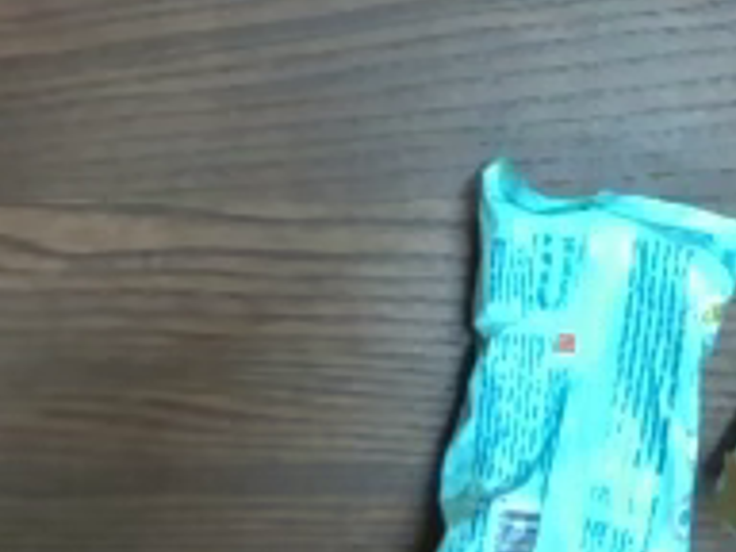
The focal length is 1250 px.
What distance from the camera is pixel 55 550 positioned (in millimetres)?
353

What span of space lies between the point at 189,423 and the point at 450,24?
0.133 m

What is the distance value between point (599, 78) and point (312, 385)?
4.66 inches

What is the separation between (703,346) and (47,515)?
7.35 inches

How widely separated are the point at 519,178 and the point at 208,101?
8.9 cm

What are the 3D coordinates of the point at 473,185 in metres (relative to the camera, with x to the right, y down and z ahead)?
(0.030, -0.025, 0.353)

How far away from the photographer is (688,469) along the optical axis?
319 mm

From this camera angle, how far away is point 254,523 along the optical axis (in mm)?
352

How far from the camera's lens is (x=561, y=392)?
326 millimetres

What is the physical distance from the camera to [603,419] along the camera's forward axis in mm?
323

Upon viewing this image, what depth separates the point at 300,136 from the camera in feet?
1.164

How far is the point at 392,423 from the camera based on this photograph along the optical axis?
0.351 meters

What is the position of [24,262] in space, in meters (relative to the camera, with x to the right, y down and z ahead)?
(-0.094, -0.003, 0.356)

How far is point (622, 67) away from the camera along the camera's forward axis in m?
0.353

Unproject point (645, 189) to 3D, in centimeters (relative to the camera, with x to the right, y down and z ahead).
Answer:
(7.9, -2.4, 35.1)

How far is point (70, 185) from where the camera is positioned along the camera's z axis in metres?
0.356

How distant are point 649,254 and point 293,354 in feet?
0.338
